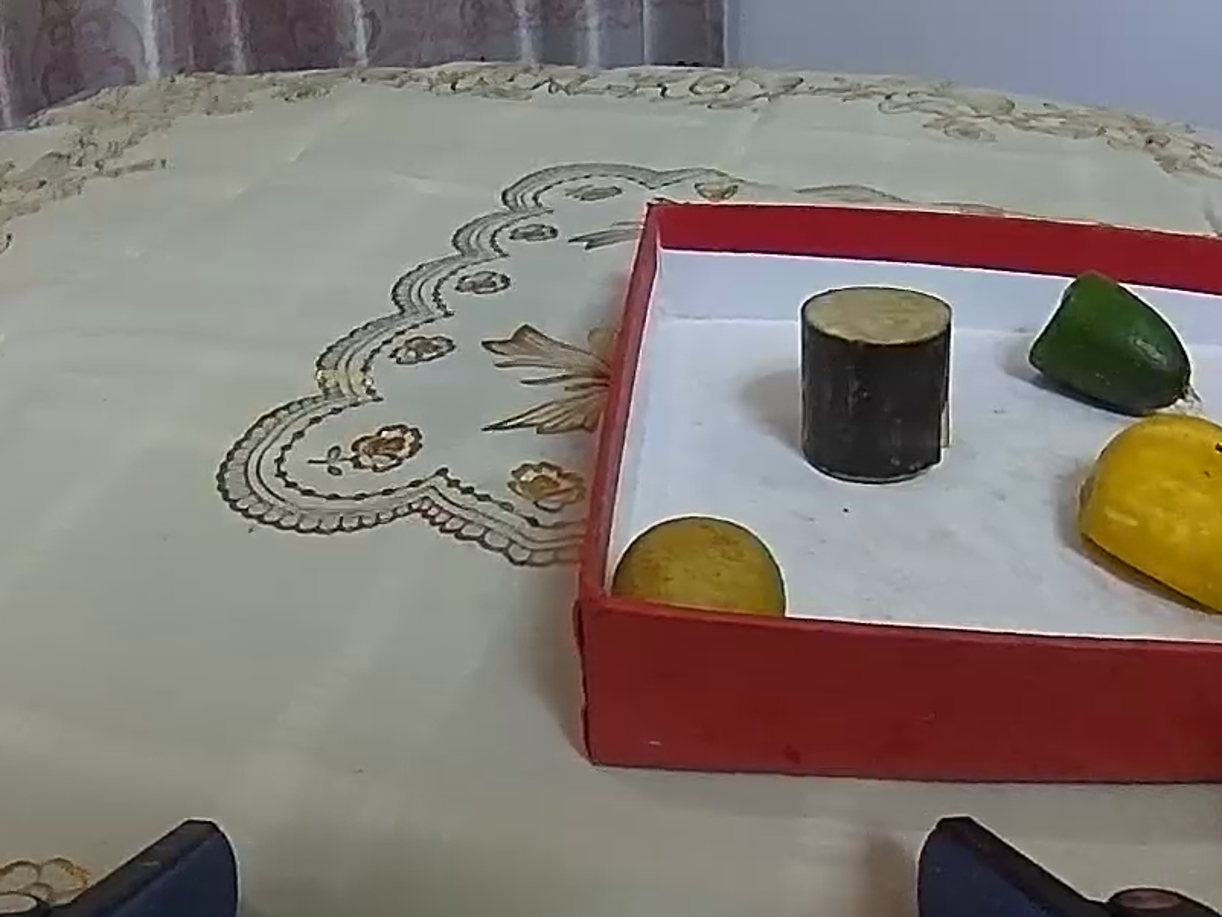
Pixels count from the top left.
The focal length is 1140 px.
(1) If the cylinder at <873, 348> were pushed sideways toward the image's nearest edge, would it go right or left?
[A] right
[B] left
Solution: [A] right
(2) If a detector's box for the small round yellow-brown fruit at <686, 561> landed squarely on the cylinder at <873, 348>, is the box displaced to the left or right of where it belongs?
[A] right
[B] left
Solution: [A] right
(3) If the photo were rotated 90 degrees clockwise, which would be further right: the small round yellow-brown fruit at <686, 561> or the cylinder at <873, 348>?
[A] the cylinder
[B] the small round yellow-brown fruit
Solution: [A] the cylinder
